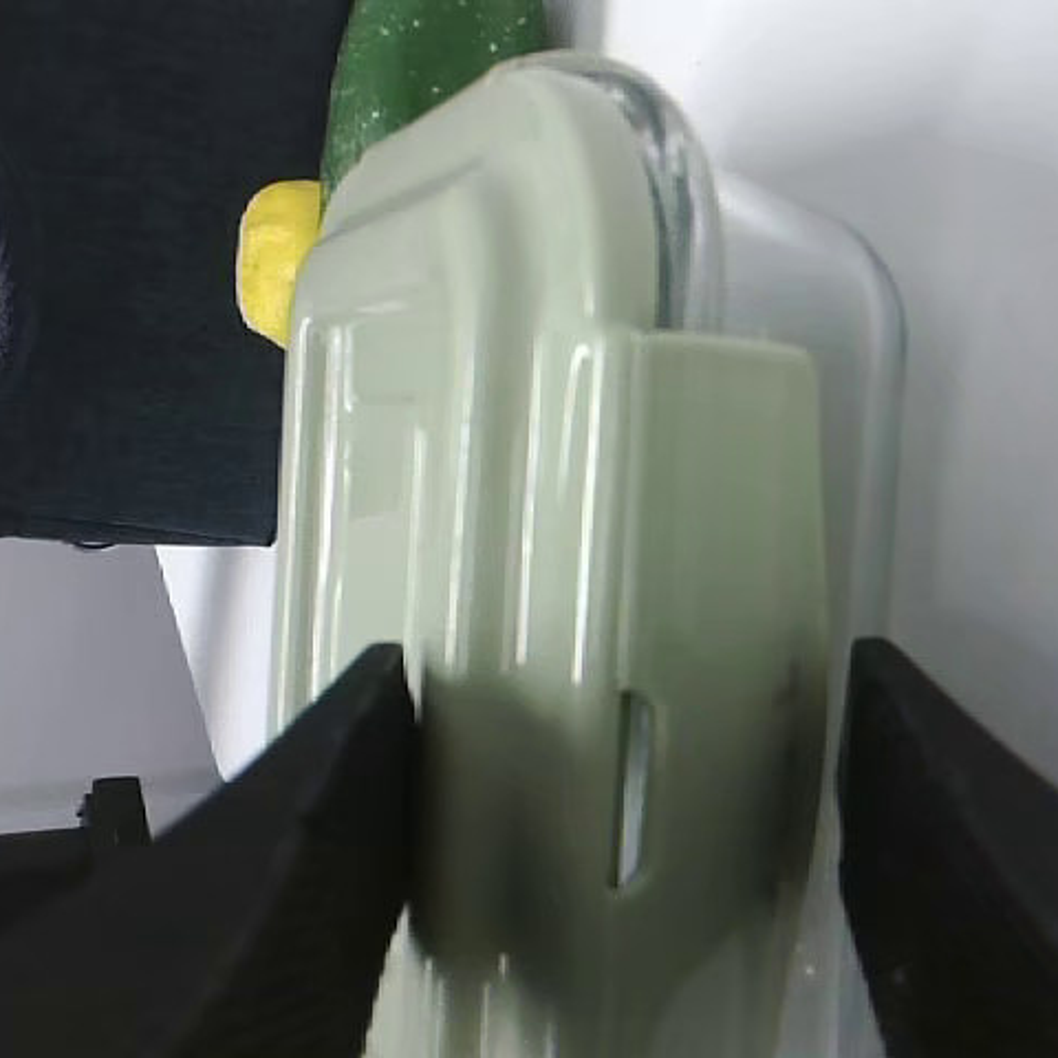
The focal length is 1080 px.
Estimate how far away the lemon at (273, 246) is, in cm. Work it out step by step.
Physical size ≈ 4.0 cm
Opposite edges: (251, 328), (292, 181)
Apparent size = √((292 - 251)² + (328 - 181)²) = 153 px
Depth = focal length · physical size / apparent size = 1080 · 4.0 / 153 = 28.2 cm
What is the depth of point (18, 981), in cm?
6.2
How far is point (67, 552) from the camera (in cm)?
92.1
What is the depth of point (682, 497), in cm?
9.7
